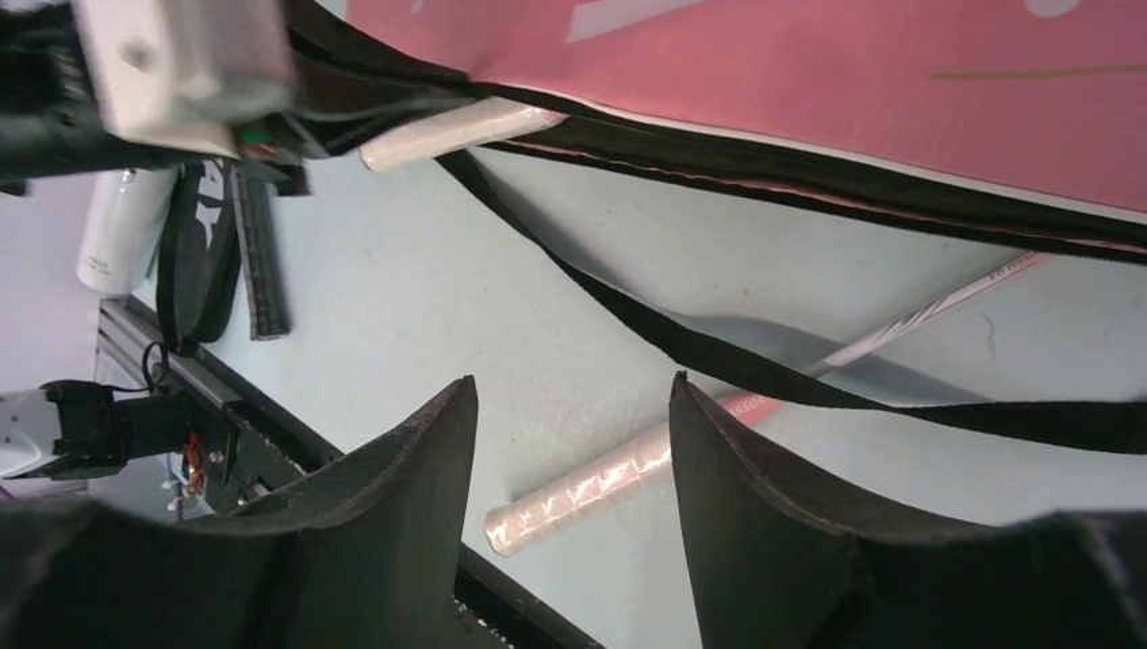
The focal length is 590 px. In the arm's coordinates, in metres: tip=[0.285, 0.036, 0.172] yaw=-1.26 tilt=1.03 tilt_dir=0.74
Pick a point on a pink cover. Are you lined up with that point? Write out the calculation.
Pink cover: at (973, 88)
Spot straight below the gripper: (763, 360)
Error right in the picture ≈ 0.085 m
Error up in the picture ≈ 0.107 m
Picture right, in the arm's axes = (cos(yaw), sin(yaw)) = (cos(-1.26), sin(-1.26)) = (0.306, -0.952)
Picture up, in the arm's axes = (-sin(yaw), cos(yaw)) = (0.952, 0.306)
Move = error right · picture right + error up · picture up = 0.085 · (0.306, -0.952) + 0.107 · (0.952, 0.306) = (0.128, -0.048) m
New position = tip + move = (0.285, 0.036) + (0.128, -0.048) = (0.413, -0.012) m
Distance to move = √(0.128² + (-0.048)²) = 0.137 m
Lined up (within 0.02 m)? 0.137 ≥ 0.02, so no
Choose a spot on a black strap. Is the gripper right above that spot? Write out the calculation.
Black strap: at (1077, 425)
Spot straight below the gripper: (763, 360)
Error right in the picture ≈ 0.118 m
Error up in the picture ≈ -0.020 m
Picture right, in the arm's axes = (cos(yaw), sin(yaw)) = (cos(-1.26), sin(-1.26)) = (0.306, -0.952)
Picture up, in the arm's axes = (-sin(yaw), cos(yaw)) = (0.952, 0.306)
Move = error right · picture right + error up · picture up = 0.118 · (0.306, -0.952) + (-0.020) · (0.952, 0.306) = (0.017, -0.118) m
New position = tip + move = (0.285, 0.036) + (0.017, -0.118) = (0.302, -0.082) m
Distance to move = √(0.017² + (-0.118)²) = 0.119 m
Lined up (within 0.02 m)? 0.119 ≥ 0.02, so no
